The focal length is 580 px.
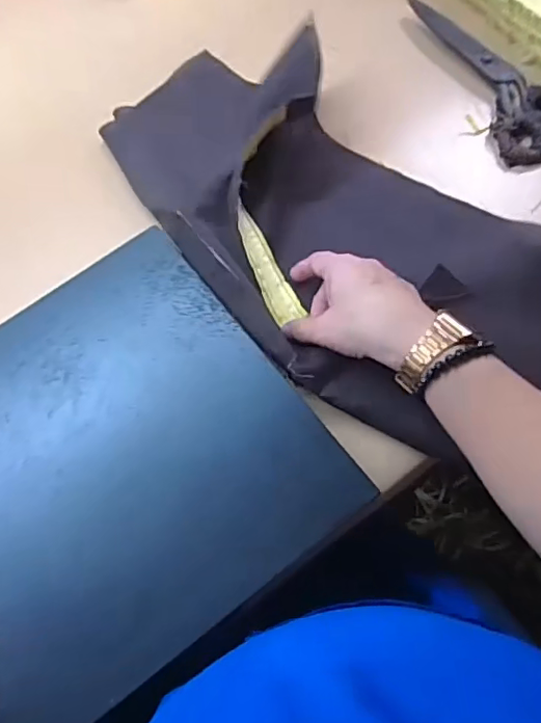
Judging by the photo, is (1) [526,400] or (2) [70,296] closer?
(1) [526,400]

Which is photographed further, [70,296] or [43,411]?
[70,296]

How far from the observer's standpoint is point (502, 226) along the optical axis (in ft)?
1.71

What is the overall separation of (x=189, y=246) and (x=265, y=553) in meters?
0.26

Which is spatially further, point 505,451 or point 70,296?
point 70,296

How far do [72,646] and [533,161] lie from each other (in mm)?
556

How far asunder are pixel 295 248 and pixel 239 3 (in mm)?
323

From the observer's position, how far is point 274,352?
1.495 ft

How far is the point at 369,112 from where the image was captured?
0.57m

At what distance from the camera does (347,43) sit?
61.0 cm

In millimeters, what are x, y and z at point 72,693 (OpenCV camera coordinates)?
(-134, 224, 379)

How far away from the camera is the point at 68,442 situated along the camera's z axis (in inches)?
17.10

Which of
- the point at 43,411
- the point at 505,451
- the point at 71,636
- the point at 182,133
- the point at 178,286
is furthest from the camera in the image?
the point at 182,133

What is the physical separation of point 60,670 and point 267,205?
397 millimetres

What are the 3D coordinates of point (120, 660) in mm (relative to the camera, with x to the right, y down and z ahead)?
(-103, 206, 389)

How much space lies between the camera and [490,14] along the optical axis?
603mm

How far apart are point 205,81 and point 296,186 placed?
15.0 cm

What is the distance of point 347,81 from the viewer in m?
0.59

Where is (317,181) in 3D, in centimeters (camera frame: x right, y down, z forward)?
(4.2, -16.3, 54.0)

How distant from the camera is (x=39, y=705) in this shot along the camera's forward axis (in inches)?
14.75

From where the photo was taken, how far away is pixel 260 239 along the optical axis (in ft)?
1.66

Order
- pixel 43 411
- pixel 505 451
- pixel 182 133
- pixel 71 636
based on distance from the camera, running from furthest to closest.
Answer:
pixel 182 133 > pixel 43 411 > pixel 71 636 > pixel 505 451

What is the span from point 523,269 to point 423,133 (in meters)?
0.17
